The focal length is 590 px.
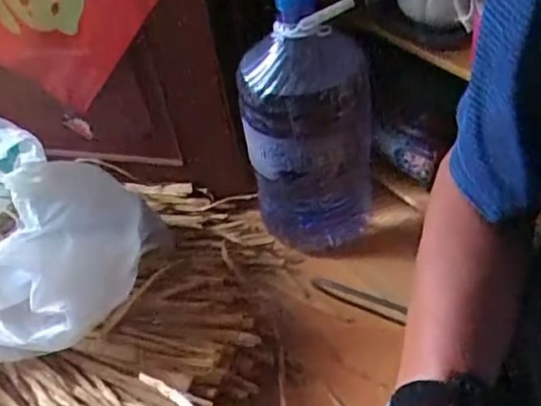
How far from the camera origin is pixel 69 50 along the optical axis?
112.4 centimetres

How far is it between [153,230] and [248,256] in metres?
0.180

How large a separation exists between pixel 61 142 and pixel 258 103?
50.5 centimetres

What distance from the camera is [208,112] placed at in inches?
44.97

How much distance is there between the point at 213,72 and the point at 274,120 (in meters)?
0.185

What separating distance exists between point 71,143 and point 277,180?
47.2cm

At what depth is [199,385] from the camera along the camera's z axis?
0.855 m

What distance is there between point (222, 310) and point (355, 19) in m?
0.508

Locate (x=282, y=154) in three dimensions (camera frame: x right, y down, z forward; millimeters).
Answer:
(21, -81, 976)

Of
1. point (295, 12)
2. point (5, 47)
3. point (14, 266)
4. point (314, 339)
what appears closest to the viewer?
point (14, 266)

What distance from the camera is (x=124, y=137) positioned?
1.159 meters

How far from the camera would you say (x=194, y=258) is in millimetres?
1056

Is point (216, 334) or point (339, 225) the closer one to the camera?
point (216, 334)

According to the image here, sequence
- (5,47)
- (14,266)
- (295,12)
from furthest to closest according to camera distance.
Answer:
(5,47), (295,12), (14,266)

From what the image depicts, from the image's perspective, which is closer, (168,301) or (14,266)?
(14,266)

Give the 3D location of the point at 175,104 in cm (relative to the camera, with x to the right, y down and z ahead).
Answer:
(-16.8, -17.7, 106.1)

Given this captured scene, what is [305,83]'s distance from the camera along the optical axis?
915mm

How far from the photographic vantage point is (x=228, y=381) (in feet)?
2.874

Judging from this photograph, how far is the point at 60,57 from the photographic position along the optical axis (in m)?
1.143

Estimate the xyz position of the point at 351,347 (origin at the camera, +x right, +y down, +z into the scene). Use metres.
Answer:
(0.141, 0.249, 1.004)

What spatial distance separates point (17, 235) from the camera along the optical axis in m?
0.810

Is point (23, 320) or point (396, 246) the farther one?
point (396, 246)

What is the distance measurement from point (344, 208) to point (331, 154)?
132 mm
